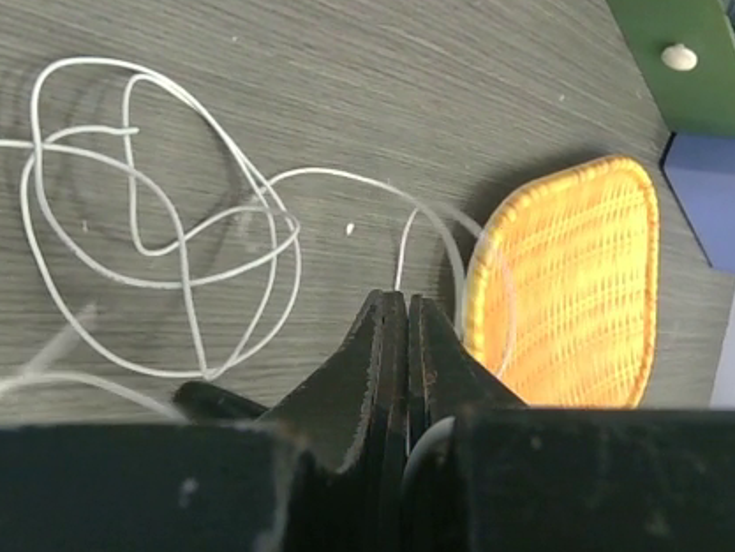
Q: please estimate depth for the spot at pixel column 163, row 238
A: 251 mm.
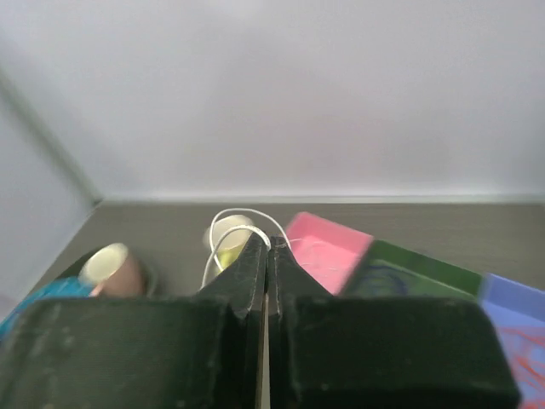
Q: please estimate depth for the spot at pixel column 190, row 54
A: 625 mm.
